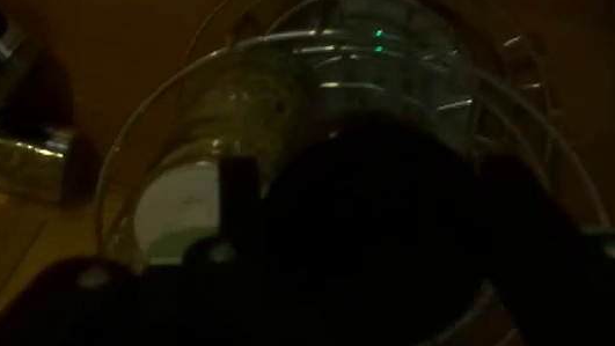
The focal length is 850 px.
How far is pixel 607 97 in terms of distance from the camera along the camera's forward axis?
1.449 ft

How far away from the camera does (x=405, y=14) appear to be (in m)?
0.39

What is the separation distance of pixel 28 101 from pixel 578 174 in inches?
11.85

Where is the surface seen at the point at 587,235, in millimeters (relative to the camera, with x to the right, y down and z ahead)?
(43, 9, 137)

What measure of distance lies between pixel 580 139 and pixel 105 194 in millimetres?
262

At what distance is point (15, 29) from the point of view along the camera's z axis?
432 millimetres

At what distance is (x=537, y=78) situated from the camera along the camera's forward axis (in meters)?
0.44

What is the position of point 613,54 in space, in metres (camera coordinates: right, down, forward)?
(0.148, -0.059, 0.431)

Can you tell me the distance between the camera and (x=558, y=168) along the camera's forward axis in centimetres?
46.1

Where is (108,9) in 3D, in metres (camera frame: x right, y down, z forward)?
(-0.108, -0.088, 0.446)

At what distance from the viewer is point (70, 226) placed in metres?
0.47

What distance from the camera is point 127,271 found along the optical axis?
0.394ft

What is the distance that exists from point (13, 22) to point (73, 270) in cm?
35.5

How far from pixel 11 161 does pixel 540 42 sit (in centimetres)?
28.7

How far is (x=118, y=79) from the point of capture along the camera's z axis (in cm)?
46.5

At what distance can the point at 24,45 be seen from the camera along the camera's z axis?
43.3 cm
